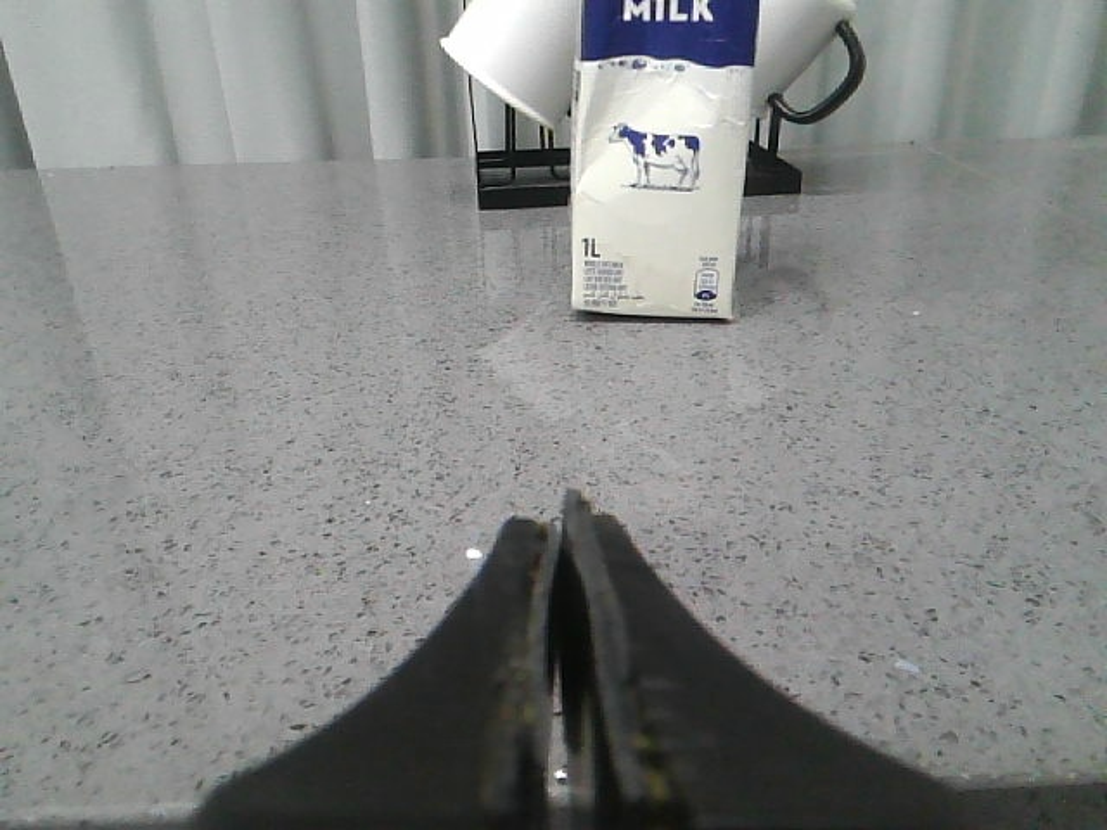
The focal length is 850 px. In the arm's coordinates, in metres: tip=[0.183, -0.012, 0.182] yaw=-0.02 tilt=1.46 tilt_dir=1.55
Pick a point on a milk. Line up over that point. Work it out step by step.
Milk: at (666, 64)
Spot straight below the gripper: below the picture
Gap right in the picture ≈ 0.047 m
Gap up in the picture ≈ 0.272 m
Picture right, in the arm's axes = (cos(yaw), sin(yaw)) = (cos(-0.02), sin(-0.02)) = (1.000, -0.020)
Picture up, in the arm's axes = (-sin(yaw), cos(yaw)) = (0.020, 1.000)
Move = gap right × picture right + gap up × picture up = 0.047 × (1.000, -0.020) + 0.272 × (0.020, 1.000) = (0.052, 0.271) m
New position = tip + move = (0.183, -0.012) + (0.052, 0.271) = (0.235, 0.259) m
Distance to move = √(0.052² + 0.271²) = 0.276 m
Already lined up (within 0.02 m)? 0.276 ≥ 0.02, so no
